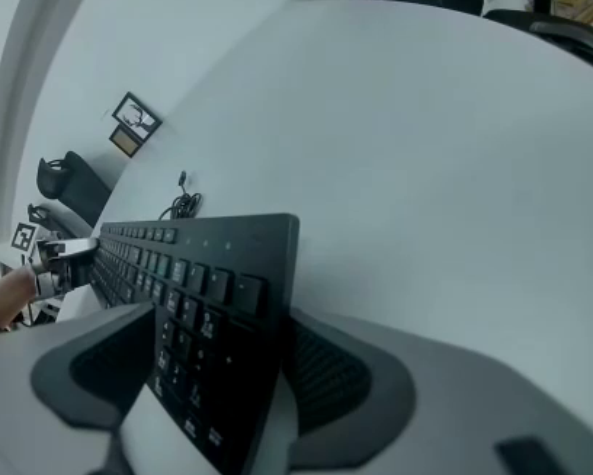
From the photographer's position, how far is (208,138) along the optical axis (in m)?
0.29

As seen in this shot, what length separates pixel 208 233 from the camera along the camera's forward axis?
112mm

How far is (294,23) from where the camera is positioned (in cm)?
34.0

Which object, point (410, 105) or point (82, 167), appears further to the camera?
point (82, 167)

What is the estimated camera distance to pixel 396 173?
117 millimetres

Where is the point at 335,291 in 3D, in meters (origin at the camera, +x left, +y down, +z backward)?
(-0.019, 0.027, -0.113)

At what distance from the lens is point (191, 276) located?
0.363ft

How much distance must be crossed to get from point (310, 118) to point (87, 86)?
3.296 feet

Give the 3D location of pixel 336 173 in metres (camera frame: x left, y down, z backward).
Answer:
(-0.027, -0.040, -0.142)

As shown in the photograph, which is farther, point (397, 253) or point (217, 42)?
point (217, 42)

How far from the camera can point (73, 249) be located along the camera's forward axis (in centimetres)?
28.3

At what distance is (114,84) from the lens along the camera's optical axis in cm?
53.3

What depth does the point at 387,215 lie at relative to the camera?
11.2 cm

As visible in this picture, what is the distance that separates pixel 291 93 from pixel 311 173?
127 millimetres

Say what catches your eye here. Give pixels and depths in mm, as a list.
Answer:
- keyboard [191, 254]: 115 mm

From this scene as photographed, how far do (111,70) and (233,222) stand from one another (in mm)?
969

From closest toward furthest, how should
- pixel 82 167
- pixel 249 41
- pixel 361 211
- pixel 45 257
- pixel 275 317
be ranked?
pixel 275 317, pixel 361 211, pixel 45 257, pixel 249 41, pixel 82 167

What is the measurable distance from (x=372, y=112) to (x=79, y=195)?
1276mm
